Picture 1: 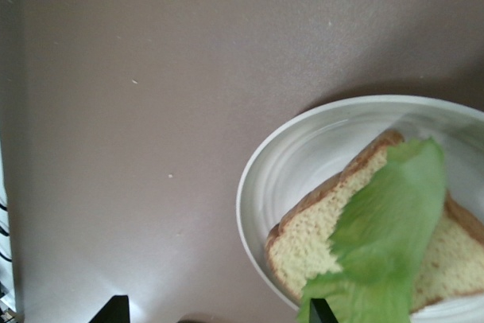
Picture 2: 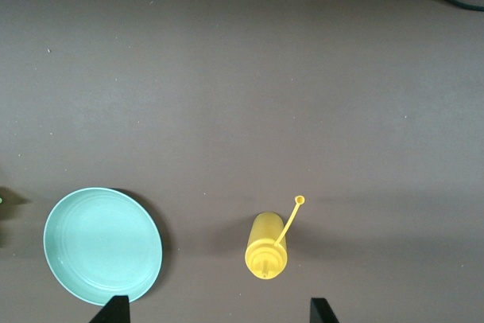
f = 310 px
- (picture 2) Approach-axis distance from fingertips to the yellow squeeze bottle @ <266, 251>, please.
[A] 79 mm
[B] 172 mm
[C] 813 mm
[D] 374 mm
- [B]
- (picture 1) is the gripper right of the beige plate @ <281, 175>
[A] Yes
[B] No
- [B]
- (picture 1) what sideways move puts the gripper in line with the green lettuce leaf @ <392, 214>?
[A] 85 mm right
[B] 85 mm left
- [A]
